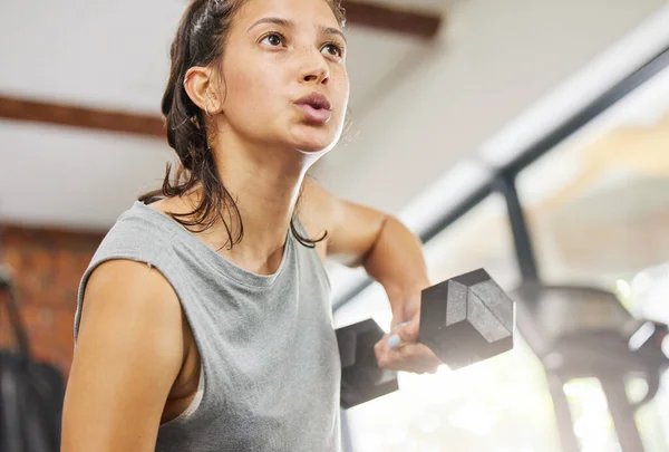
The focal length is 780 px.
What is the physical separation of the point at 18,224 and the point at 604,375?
11.9 ft

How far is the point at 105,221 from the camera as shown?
15.1 ft

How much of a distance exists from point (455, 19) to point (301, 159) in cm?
232

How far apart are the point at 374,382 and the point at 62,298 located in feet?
12.2

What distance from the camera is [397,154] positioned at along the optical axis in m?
3.44

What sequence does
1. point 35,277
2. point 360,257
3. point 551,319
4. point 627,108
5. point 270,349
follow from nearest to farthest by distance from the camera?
point 270,349, point 360,257, point 551,319, point 627,108, point 35,277

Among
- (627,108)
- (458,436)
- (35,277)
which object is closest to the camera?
(627,108)

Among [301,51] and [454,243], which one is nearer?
[301,51]

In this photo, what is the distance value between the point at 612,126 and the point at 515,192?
52 cm

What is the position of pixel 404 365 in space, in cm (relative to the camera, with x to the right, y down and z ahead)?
(10, 21, 116)

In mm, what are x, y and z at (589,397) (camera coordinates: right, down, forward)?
(748, 504, 2293)

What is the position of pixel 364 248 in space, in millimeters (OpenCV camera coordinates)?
(51, 38, 1342)

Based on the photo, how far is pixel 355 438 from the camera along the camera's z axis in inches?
153

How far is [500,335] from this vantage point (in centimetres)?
100

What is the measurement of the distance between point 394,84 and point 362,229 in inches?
90.8

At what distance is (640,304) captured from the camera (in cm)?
230

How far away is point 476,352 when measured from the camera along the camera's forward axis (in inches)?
40.5

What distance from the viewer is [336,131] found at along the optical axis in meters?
1.04

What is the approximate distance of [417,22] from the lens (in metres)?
3.18

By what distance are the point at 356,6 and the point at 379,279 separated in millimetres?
1912

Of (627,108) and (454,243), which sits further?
(454,243)

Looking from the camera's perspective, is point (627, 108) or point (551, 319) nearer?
point (551, 319)

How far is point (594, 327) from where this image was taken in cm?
190
